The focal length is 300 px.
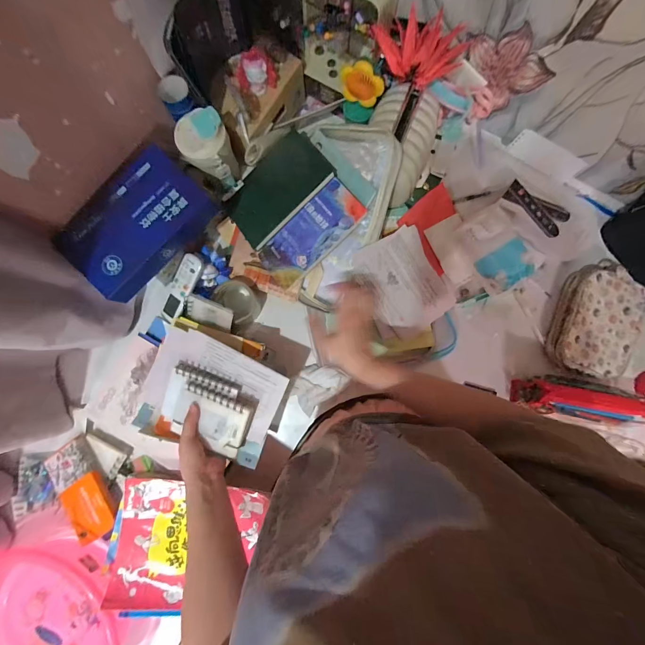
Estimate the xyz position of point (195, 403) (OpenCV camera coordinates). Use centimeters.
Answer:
(-21.7, 13.9, 51.2)

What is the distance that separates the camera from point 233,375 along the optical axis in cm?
54.0

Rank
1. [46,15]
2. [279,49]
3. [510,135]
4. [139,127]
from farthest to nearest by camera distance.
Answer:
[510,135], [279,49], [139,127], [46,15]

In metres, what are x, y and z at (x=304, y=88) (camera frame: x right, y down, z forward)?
(-0.039, -0.511, 0.651)

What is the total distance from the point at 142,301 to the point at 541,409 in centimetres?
83.8

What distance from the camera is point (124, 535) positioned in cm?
53.3

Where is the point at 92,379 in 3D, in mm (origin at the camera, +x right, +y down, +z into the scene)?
(-499, 123, 645)

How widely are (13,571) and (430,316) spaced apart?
0.948 m

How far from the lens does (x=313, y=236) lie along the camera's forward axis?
0.570 meters

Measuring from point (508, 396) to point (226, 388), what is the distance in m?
0.571

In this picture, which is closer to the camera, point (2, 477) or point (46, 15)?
point (46, 15)

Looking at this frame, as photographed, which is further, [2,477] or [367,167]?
[2,477]

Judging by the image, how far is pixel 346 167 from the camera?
561mm

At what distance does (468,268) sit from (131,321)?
0.732m

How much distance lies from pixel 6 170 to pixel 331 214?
47.6 cm

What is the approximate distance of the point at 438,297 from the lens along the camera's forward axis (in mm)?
606

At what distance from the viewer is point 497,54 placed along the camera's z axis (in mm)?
525

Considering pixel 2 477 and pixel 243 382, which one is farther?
pixel 2 477

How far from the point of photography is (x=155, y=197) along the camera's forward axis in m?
0.504

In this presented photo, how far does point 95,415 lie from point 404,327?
0.616 meters

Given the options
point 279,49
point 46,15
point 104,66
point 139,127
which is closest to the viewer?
point 46,15

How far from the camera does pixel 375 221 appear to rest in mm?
548

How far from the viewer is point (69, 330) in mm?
510
